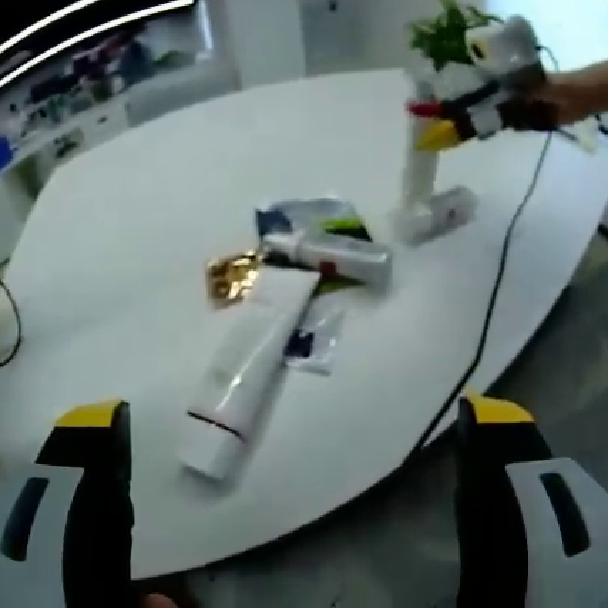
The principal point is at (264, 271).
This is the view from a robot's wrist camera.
Query: Write the position of the gold packet relative to the camera as x, y, z, in millimeters, using the axes x right, y down, z forward.
Result: (-53, 0, 302)
Query: Please state where the small white tube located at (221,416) is relative to the camera as three numbers (x, y, z) in millimeters, using axes x right, y down, z forward.
Result: (-40, 90, 175)
